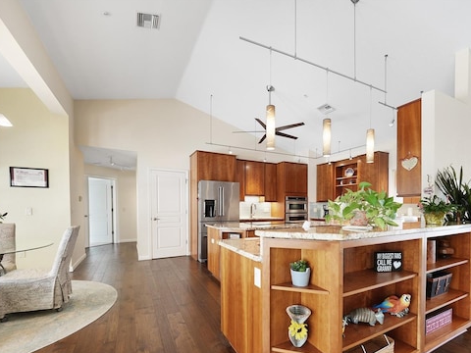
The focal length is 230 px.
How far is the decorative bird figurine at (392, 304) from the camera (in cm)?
187.3
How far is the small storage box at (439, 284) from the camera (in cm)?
226.6
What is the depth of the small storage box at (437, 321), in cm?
217.0
